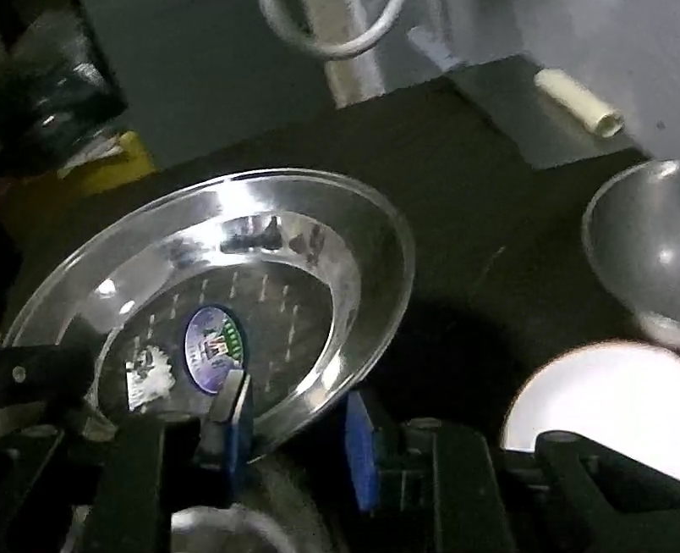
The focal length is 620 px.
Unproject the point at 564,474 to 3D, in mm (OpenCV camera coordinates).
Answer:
(30, 27, 78)

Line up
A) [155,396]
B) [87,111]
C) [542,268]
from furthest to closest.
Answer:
[87,111] > [542,268] > [155,396]

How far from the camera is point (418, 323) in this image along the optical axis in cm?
33.5

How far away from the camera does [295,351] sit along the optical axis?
0.195 metres

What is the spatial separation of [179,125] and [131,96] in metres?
0.115

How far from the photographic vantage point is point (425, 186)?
0.430 m

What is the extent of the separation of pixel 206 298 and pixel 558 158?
0.938 ft

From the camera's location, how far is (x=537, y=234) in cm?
36.3

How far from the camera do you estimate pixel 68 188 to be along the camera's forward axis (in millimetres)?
1682

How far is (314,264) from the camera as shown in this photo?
0.216 meters

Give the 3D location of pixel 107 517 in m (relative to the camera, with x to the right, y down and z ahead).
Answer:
(-0.027, 0.029, 0.066)

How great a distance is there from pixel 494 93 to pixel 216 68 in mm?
773

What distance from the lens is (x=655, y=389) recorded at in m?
0.222

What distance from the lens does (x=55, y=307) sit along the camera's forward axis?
0.222 meters

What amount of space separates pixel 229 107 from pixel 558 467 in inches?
46.62

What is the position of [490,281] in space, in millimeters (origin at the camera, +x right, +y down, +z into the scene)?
(83, 3, 343)

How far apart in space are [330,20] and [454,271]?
1.731ft

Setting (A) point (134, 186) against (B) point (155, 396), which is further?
(A) point (134, 186)

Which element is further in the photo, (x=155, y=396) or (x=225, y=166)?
(x=225, y=166)

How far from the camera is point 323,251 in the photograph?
21.6cm

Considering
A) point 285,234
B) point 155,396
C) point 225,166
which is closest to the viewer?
point 155,396

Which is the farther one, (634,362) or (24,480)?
(634,362)

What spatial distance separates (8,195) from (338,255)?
69.32 inches
